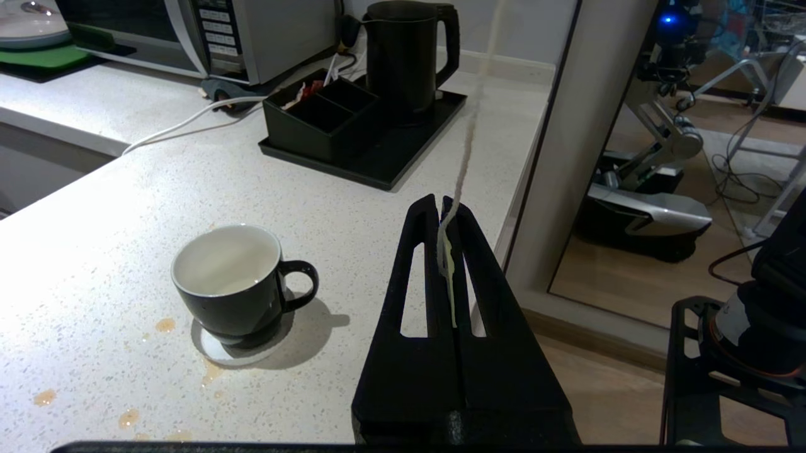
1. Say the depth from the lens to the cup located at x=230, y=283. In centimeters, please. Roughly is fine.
35 cm.
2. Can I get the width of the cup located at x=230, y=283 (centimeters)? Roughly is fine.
9 cm.
